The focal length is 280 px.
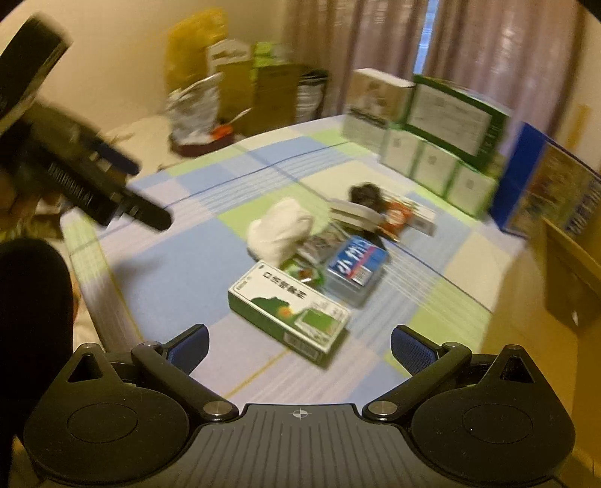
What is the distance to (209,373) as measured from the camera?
236mm

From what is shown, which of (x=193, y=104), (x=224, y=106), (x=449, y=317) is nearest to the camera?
(x=449, y=317)

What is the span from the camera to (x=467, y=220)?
0.48 metres

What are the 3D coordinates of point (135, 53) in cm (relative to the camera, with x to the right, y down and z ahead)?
(-99.0, -124.8, 113.8)

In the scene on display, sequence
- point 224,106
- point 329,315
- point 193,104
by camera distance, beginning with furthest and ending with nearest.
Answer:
point 224,106 > point 193,104 > point 329,315

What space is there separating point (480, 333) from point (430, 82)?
450 millimetres

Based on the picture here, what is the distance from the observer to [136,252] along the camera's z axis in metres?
0.33

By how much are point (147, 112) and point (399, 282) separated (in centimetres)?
184.8

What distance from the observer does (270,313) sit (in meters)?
0.25

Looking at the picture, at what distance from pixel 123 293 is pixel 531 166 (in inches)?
26.69

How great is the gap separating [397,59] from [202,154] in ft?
3.81

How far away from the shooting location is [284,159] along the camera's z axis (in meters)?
0.54

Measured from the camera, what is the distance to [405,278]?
35.5 centimetres

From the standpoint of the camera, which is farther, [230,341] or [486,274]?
[486,274]

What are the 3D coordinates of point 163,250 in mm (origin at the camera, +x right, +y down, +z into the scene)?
(-174, -12, 333)

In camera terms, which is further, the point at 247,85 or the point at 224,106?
the point at 224,106

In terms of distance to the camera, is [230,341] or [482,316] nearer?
[230,341]

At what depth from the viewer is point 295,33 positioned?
1503mm

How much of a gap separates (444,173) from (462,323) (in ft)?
1.05

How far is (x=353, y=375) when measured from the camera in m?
0.25

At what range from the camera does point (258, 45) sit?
4.032 feet

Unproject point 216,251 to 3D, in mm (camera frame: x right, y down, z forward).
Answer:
(-104, -11, 344)

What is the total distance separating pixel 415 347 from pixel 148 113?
1.96 m
